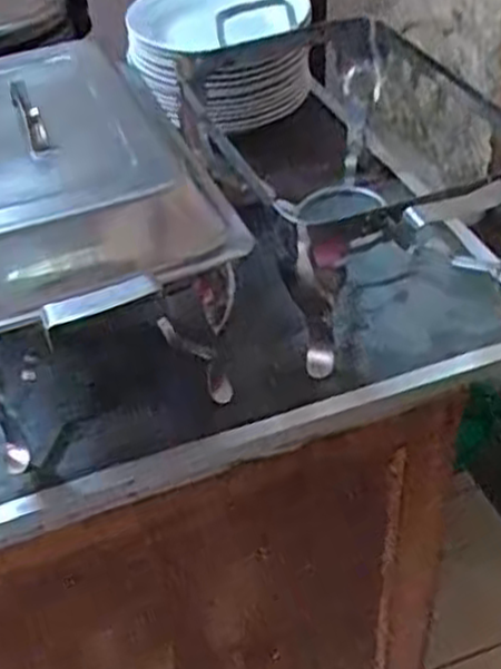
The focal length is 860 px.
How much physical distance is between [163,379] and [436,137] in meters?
1.589

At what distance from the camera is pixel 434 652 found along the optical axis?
4.735 ft

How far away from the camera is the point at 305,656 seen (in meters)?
1.049

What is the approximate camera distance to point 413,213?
65.8 centimetres

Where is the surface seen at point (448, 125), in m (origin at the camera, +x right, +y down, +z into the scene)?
(0.494, -0.523, 2.166)

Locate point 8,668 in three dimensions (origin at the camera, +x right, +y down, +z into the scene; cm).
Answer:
(-25.1, 34.6, 88.0)

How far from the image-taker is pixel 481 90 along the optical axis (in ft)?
6.775

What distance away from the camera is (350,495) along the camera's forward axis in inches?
35.15

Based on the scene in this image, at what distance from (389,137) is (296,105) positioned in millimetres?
1267

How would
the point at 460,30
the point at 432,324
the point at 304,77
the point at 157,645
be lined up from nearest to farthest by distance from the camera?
the point at 432,324 → the point at 157,645 → the point at 304,77 → the point at 460,30

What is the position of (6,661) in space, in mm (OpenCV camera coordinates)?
(-251, 336, 871)

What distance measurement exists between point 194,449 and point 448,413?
0.851 feet

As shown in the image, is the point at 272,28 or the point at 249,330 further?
the point at 272,28

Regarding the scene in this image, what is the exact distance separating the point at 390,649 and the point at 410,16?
1590mm

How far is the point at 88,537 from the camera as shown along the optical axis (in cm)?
76.3

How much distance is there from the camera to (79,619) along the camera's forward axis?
88.1 centimetres

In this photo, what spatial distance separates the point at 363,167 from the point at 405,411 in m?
0.331

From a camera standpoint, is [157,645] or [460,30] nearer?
[157,645]

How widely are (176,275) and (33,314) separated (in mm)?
108

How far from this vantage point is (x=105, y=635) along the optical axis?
35.81 inches

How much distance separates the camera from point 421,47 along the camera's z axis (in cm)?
219.1

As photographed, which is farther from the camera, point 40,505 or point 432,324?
point 432,324

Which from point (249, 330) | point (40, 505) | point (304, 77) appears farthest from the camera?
point (304, 77)
